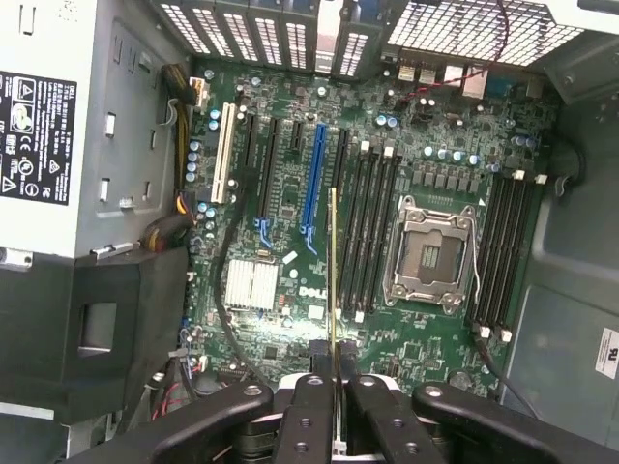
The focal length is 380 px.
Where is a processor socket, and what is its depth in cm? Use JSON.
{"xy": [428, 270], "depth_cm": 34.9}
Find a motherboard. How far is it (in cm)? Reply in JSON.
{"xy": [428, 171], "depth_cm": 34.1}
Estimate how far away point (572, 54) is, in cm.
24.9
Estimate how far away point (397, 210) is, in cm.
34.4
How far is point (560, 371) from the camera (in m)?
0.291
